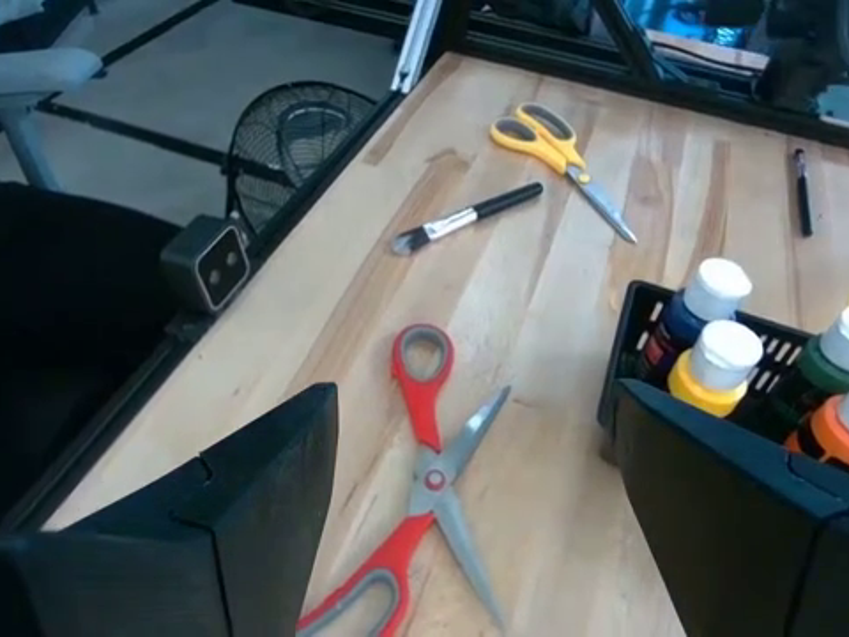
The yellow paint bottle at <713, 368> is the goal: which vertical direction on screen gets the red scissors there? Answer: up
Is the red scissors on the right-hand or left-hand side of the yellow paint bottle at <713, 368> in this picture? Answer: left
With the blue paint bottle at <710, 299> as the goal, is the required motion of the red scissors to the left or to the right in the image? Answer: right
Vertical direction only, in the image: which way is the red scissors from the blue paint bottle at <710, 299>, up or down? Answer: down
